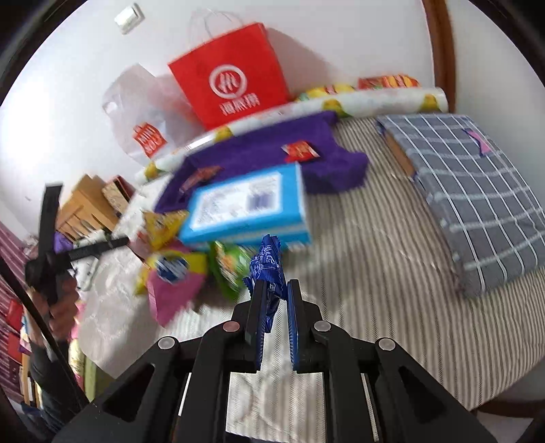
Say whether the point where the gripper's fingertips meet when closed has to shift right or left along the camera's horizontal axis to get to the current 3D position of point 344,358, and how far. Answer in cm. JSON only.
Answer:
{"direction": "right", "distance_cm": 2.1}

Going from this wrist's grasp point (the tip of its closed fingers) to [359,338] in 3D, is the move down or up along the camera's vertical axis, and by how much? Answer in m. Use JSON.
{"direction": "down", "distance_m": 0.061}

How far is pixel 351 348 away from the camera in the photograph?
0.202 feet

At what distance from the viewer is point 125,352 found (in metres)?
0.223

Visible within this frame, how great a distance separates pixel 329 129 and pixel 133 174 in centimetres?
82.7

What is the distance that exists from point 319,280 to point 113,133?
25.75 inches

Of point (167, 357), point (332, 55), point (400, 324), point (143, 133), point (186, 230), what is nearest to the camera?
point (167, 357)

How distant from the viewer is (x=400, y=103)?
336 millimetres

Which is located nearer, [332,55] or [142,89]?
[142,89]

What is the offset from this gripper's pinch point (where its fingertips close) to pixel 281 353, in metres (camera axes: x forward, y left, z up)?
(0.050, -0.003, -0.081)

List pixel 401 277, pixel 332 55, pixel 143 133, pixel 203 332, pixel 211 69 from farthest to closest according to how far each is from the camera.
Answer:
pixel 143 133, pixel 332 55, pixel 211 69, pixel 203 332, pixel 401 277

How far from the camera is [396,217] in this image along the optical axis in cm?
22.6

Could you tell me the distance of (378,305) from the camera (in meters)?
0.176

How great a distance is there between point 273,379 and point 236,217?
17.2 cm

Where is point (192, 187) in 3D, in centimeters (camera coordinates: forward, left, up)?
(40.3, 17.3, 9.1)

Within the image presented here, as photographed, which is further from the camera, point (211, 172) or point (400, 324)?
point (211, 172)

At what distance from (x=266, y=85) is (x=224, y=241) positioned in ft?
1.206

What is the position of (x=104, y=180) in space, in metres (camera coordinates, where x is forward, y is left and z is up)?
(0.754, 0.851, 0.253)

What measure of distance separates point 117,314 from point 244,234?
0.293 meters

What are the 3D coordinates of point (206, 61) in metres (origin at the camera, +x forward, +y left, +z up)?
(0.328, 0.154, 0.375)

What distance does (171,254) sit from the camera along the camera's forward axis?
0.199m

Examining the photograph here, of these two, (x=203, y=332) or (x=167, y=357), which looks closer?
(x=167, y=357)

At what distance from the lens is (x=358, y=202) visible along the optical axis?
0.259 metres

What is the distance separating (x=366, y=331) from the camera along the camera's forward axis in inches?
6.56

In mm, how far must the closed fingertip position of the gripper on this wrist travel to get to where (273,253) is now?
27

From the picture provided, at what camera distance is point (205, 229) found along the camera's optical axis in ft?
0.768

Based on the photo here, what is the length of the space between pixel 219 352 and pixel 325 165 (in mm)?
259
